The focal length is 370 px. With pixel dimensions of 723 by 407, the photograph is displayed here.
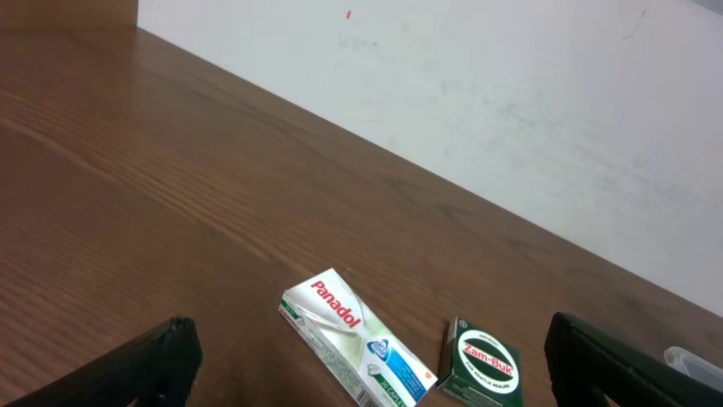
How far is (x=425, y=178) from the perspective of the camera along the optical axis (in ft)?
1.932

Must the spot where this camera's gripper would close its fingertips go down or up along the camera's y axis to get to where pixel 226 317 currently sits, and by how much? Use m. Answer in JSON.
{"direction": "down", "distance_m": 0.050}

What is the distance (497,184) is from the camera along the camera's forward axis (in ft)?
1.930

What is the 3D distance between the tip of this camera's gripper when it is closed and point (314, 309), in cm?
18.7

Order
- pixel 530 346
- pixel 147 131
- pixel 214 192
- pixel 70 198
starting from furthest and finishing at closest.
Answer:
1. pixel 147 131
2. pixel 214 192
3. pixel 70 198
4. pixel 530 346

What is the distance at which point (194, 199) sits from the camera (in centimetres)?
35.7

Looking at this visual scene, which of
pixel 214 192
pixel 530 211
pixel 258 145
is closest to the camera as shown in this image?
pixel 214 192

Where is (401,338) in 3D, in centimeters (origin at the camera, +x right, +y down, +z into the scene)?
(3.2, 11.5, 31.5)

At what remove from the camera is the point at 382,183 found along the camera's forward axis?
1.704 feet

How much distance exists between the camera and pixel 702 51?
1.450 ft

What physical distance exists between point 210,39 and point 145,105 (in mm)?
220

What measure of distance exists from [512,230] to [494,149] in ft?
0.413

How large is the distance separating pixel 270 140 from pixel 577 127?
432 mm

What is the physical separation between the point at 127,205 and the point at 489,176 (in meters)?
0.490

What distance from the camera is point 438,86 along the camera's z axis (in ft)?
1.787

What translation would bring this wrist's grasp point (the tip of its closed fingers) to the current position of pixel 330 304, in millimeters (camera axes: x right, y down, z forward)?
(-25, 42, 183)

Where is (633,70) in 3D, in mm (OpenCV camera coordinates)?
(348, -173, 469)

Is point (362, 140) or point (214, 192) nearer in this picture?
point (214, 192)

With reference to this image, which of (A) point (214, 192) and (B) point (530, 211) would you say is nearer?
(A) point (214, 192)

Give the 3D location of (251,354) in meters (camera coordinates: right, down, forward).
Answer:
(-0.079, 0.105, 0.255)

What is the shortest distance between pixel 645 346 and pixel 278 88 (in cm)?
63.6

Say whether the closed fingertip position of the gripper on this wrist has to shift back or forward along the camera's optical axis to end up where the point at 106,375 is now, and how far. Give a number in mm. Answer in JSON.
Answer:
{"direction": "back", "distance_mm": 32}

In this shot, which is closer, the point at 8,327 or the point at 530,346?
the point at 530,346

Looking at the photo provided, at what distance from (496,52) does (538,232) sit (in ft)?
0.925

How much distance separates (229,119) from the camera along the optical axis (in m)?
0.509

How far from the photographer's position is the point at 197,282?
0.285 m

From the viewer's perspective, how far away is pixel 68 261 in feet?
0.850
